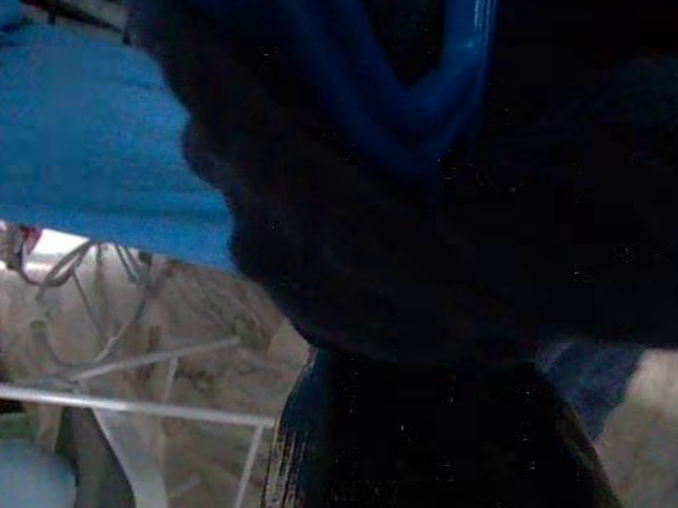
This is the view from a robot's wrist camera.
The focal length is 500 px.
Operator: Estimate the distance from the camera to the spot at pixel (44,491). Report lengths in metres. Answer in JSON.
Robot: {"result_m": 0.812}
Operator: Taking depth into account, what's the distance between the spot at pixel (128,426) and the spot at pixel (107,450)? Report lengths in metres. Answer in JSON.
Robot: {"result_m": 0.053}
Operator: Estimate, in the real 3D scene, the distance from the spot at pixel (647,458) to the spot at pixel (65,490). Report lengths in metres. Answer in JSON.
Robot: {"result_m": 0.895}
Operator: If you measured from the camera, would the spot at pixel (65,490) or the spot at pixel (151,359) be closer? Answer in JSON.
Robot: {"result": "spot at pixel (65,490)"}
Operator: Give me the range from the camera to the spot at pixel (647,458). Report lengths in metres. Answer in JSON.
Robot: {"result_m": 0.642}
